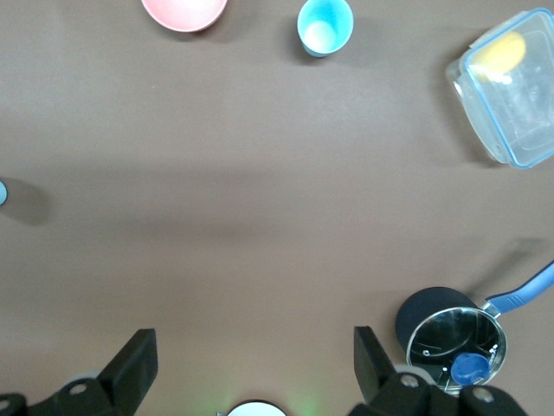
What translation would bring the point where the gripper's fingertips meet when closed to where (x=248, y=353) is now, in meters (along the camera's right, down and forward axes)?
(-0.052, 0.236, 0.524)

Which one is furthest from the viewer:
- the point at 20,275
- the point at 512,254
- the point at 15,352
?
the point at 15,352

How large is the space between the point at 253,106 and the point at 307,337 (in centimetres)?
45.7

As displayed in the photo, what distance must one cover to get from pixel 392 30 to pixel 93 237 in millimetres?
647

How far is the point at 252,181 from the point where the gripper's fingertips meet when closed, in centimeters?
45.4

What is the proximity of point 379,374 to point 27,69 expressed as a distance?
71.7 cm

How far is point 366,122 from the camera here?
22.47 inches

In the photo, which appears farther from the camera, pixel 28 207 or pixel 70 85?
pixel 28 207

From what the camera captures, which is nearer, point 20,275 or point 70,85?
point 70,85

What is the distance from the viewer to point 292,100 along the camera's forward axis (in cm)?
56.7

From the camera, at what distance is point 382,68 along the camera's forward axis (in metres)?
0.549

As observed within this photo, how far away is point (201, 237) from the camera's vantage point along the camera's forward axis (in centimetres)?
63.1

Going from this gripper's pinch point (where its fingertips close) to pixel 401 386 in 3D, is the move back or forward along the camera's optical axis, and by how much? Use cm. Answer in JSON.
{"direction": "back", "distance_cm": 6.2}

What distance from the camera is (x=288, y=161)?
59.1 cm

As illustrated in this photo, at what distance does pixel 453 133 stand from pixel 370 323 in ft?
1.265

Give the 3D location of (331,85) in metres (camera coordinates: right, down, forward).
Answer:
(0.088, -0.207, 0.559)

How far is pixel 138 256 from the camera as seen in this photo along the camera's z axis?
2.117ft

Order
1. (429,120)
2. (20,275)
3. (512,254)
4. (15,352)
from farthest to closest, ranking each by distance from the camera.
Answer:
1. (15,352)
2. (20,275)
3. (512,254)
4. (429,120)

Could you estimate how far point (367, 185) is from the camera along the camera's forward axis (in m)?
0.596

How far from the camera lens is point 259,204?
61.2 cm

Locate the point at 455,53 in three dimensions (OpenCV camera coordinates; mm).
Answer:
(287, -254, 540)

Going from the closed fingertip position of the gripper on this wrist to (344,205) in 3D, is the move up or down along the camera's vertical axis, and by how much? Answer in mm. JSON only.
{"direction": "up", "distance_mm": 66}

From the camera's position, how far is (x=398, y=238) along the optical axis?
2.026ft

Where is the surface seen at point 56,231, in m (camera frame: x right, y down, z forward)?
(-0.429, 0.043, 0.639)

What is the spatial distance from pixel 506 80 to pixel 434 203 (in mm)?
219

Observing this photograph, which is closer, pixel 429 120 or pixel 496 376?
pixel 429 120

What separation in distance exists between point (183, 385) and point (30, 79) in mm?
657
